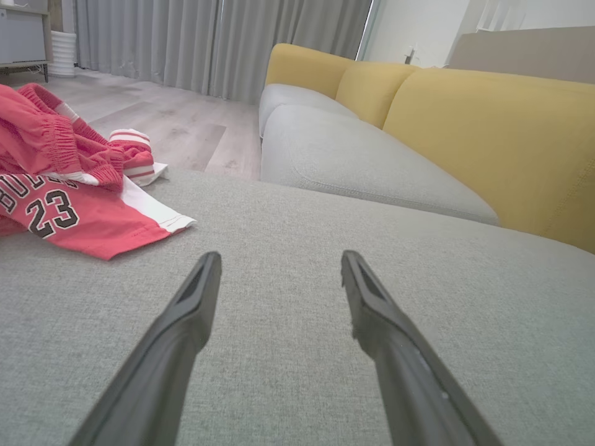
depth of the spot at pixel [79, 171]
Answer in feet.
0.7 ft
depth of the spot at pixel [184, 132]
Answer in feet.
6.3 ft
depth from camera for the spot at pixel [37, 212]
Answer in feet.
0.7 ft
Compared with the spot at pixel [110, 18], is the spot at pixel [241, 152] farther from the camera? Write 1 for yes and 0 for no.
0
Give the depth of the spot at pixel [239, 29] relative to the camera. Answer in feet.
10.7 ft
